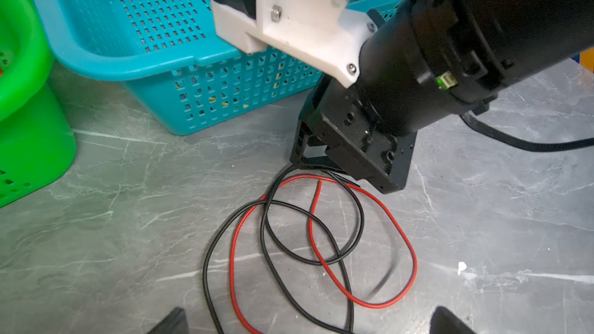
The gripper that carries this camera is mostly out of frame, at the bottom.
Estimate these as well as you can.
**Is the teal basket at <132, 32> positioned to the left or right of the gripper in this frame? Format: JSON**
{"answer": "left"}

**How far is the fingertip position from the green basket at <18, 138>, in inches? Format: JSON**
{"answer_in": 7.9}

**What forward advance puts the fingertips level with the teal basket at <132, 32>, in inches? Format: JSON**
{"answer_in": 10.4}

